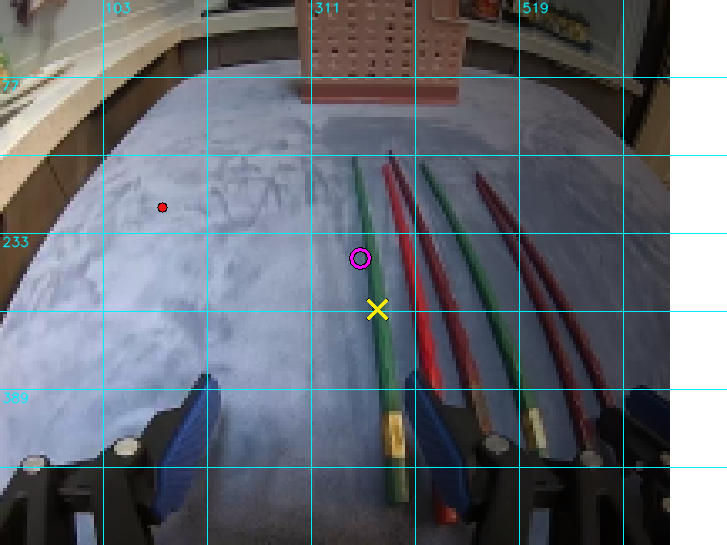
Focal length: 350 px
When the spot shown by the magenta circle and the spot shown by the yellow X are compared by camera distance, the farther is the spot shown by the magenta circle.
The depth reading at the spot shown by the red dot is 234 millimeters.
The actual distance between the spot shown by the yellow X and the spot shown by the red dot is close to 175 millimeters.
